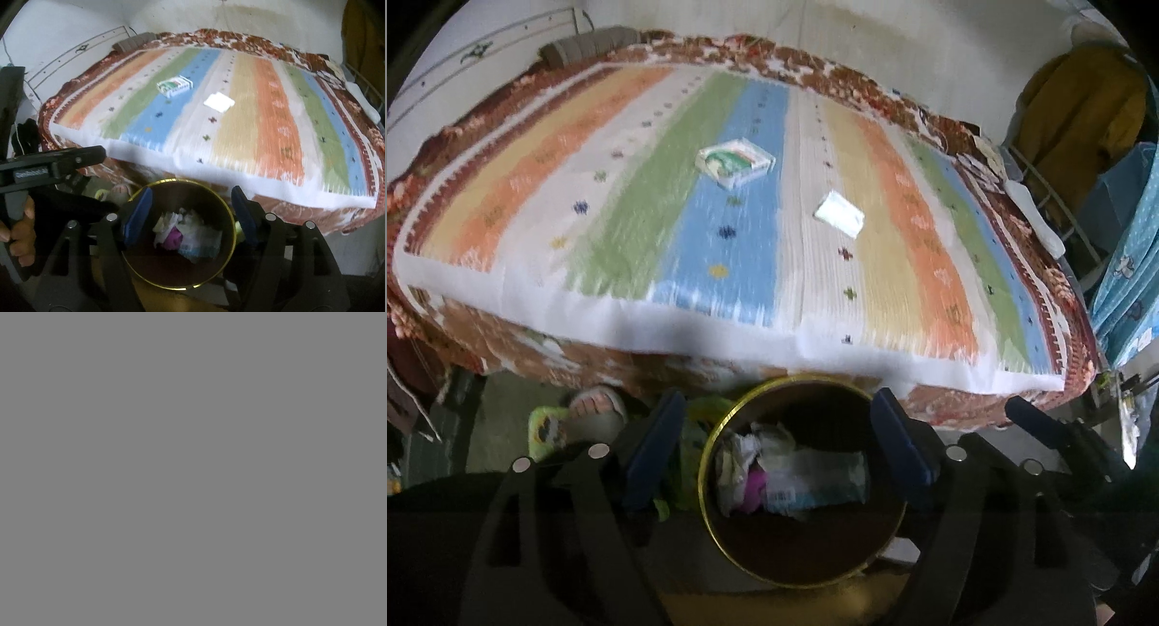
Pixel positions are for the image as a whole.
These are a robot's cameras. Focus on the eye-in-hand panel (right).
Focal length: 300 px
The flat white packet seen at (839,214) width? 68mm
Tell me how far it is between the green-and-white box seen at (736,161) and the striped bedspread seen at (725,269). 178mm
